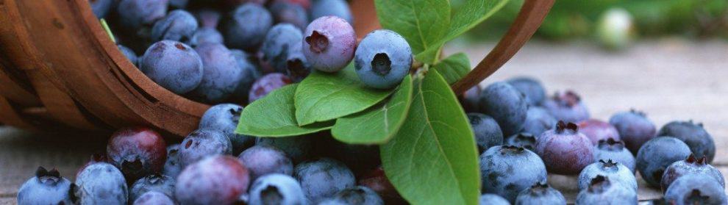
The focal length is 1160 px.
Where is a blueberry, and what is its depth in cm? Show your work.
Location: (173, 66)
Edge pixels: (144, 54), (201, 78)
Size in pixels = sqrt((201 - 144)^2 + (78 - 54)^2) = 62 px
Actual size: about 1.6 cm
Distance = focal length * actual size / size in pixels = 1160 * 1.6 / 62 = 29.9 cm
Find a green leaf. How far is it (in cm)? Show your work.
Location: (334, 96)
Edge pixels: (295, 103), (393, 89)
Size in pixels = sqrt((393 - 295)^2 + (103 - 89)^2) = 99 px
Actual size: about 2.4 cm
Distance = focal length * actual size / size in pixels = 1160 * 2.4 / 99 = 28.1 cm
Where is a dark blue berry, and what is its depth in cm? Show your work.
Location: (659, 157)
Edge pixels: (640, 173), (682, 141)
Size in pixels = sqrt((682 - 640)^2 + (173 - 141)^2) = 53 px
Actual size: about 1.4 cm
Distance = focal length * actual size / size in pixels = 1160 * 1.4 / 53 = 30.6 cm
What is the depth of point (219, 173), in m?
0.253
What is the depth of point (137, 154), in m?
0.292
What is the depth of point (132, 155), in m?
0.292
